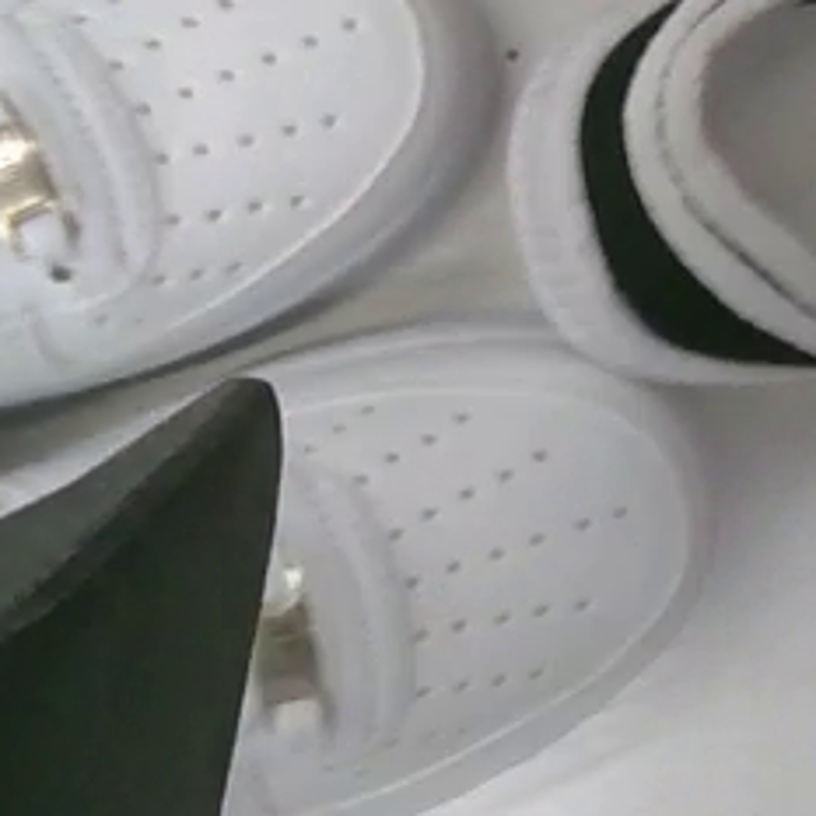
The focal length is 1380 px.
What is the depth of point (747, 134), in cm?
23.9
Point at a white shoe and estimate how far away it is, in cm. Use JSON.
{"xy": [495, 506], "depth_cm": 24.9}
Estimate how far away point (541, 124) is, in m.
0.25
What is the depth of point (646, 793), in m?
0.31
